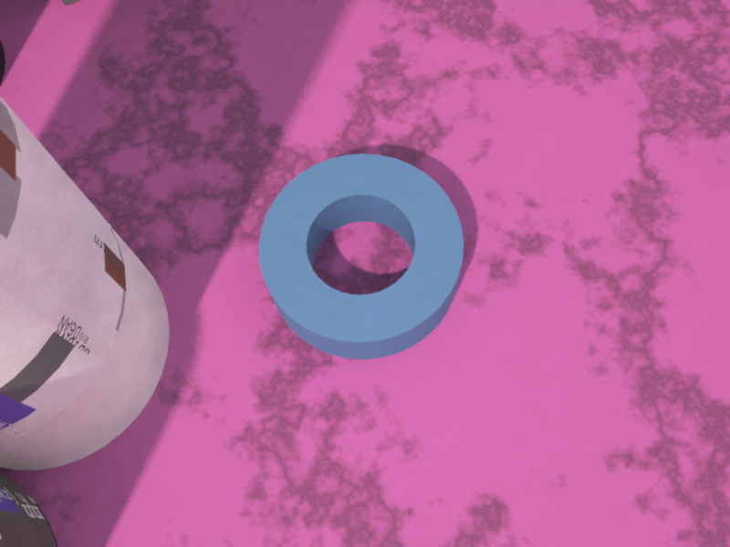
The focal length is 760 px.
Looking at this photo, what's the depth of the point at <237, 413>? approx. 8.9 in
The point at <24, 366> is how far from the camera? approx. 6.4 in
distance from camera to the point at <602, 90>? approx. 10.3 in
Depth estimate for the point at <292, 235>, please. approx. 8.9 in
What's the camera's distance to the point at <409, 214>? approx. 8.9 in
